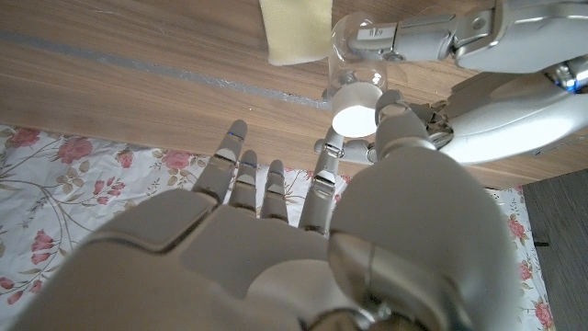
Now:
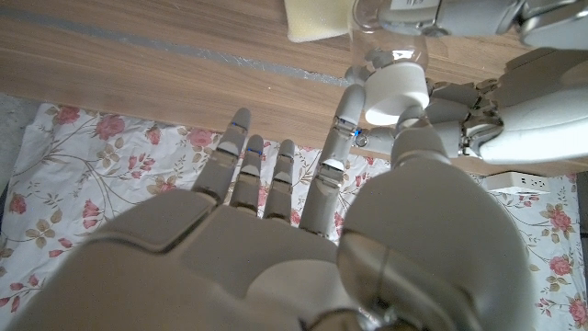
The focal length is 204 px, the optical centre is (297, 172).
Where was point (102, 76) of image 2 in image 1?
[72, 96]
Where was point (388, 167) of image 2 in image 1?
hidden
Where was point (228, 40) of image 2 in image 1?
[211, 63]
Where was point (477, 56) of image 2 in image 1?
[431, 82]
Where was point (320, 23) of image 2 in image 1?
[298, 50]
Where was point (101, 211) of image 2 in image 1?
[56, 243]
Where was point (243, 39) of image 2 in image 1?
[226, 62]
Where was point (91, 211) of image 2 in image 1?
[43, 244]
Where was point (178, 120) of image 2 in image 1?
[154, 143]
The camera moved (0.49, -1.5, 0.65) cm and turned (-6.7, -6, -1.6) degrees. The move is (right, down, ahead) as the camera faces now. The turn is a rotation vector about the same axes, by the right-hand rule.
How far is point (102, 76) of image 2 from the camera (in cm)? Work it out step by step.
Match in image 1: (72, 96)
Lens distortion: small, but non-square pixels can throw off triangulation
Depth ≈ 36.0 cm
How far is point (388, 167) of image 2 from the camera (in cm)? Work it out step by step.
Match in image 1: hidden, so can't triangulate
Depth ≈ 62.4 cm
